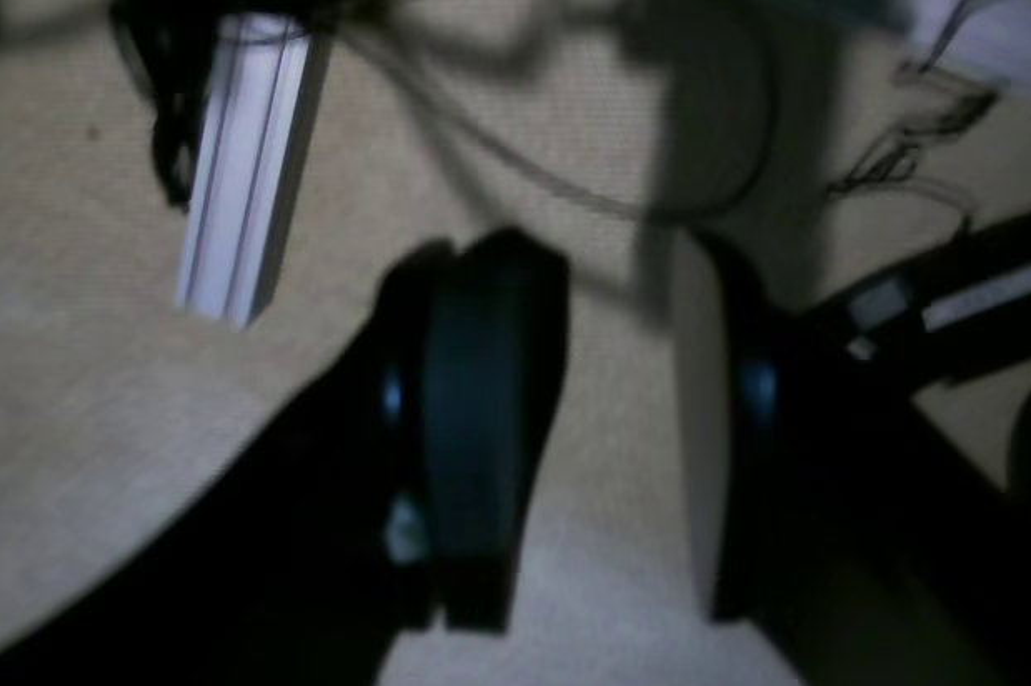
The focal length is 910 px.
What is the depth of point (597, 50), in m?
0.50
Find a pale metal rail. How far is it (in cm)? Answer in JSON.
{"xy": [244, 160], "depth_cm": 53.4}
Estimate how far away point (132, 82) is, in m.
0.52
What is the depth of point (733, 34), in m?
0.50
